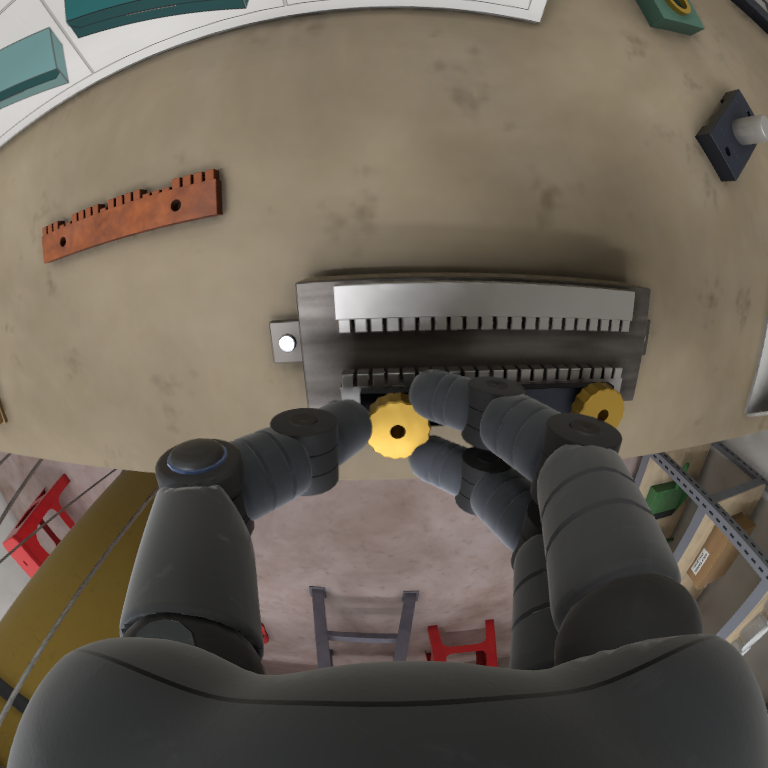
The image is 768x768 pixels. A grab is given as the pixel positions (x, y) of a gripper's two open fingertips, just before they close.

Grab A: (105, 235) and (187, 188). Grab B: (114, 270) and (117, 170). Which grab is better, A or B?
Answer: B

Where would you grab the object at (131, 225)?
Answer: [[116, 183], [120, 255]]

